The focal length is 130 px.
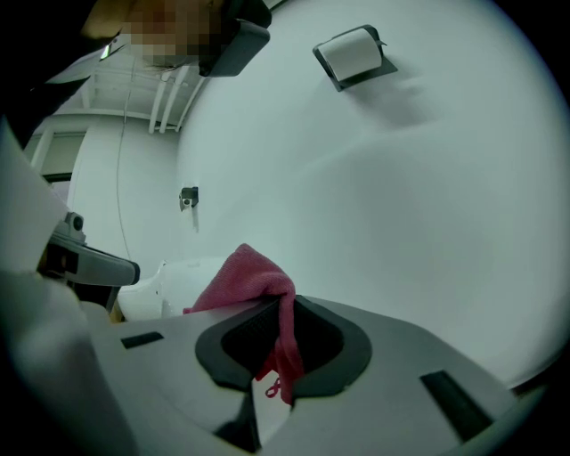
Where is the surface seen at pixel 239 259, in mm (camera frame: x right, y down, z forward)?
(-38, 24, 102)

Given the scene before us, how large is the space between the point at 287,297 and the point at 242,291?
0.034 meters

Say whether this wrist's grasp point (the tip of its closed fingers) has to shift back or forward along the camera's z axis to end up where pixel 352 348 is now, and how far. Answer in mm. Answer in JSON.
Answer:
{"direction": "back", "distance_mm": 65}

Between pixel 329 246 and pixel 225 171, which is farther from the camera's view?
pixel 225 171

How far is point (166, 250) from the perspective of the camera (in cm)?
140.3

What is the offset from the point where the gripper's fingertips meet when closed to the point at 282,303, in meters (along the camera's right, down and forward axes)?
(0.004, 0.003, -0.012)

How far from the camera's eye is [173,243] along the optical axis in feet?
4.884

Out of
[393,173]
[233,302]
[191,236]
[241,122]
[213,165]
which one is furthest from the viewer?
[191,236]

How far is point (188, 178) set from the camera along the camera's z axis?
40.61 inches

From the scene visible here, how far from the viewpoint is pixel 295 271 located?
357mm

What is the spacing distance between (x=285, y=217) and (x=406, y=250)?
29.0 centimetres

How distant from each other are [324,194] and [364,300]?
0.821 ft

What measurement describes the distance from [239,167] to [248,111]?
263mm

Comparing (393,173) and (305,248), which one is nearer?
(393,173)

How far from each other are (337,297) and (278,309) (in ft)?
0.815

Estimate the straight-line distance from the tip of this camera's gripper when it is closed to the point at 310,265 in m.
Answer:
0.233

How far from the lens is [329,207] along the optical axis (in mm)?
290

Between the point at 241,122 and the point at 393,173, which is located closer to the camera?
the point at 393,173

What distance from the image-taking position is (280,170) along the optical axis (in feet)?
1.208

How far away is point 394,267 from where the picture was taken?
0.213 m

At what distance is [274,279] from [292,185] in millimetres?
294

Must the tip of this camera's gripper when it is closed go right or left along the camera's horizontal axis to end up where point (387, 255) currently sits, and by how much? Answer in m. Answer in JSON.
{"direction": "right", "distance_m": 0.200}

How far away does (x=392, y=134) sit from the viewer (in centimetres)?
19.1

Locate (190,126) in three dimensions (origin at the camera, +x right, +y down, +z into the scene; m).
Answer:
(-1.145, -1.230, 1.156)

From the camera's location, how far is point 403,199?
0.651 feet

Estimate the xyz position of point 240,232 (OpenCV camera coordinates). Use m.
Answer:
(-0.183, 0.009, 0.512)

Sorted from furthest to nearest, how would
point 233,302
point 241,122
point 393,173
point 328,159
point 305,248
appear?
point 241,122 > point 305,248 > point 328,159 > point 393,173 > point 233,302
